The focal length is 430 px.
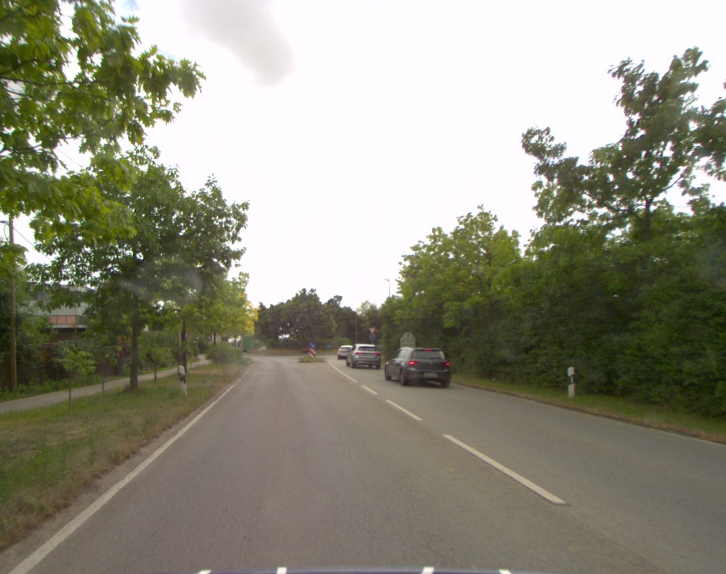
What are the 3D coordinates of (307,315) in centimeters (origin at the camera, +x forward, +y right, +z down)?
(6031, -821, 401)

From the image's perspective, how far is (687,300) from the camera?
1125 cm

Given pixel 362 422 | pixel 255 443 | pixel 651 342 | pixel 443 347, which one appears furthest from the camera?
pixel 443 347

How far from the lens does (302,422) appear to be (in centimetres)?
871

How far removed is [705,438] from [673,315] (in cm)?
285

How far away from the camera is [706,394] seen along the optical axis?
10.5 m

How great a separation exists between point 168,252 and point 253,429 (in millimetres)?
6408

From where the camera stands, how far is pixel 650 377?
11849mm

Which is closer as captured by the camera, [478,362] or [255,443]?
[255,443]

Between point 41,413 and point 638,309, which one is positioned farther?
point 638,309

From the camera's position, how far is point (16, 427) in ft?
25.0

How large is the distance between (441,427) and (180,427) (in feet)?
17.4

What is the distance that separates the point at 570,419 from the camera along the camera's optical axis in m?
11.0

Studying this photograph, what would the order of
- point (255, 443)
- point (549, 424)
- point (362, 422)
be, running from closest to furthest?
point (255, 443)
point (362, 422)
point (549, 424)

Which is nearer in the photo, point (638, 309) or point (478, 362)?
point (638, 309)

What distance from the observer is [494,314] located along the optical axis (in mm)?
22503

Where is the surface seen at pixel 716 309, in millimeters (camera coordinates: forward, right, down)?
(10491, 7057, 597)

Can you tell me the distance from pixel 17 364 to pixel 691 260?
2033cm

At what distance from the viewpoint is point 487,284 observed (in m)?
22.8

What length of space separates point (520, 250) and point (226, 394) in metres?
13.9

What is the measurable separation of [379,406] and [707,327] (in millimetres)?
7012

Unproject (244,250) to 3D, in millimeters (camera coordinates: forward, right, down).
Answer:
(13883, -3955, -1174)

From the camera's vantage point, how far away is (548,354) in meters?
15.8
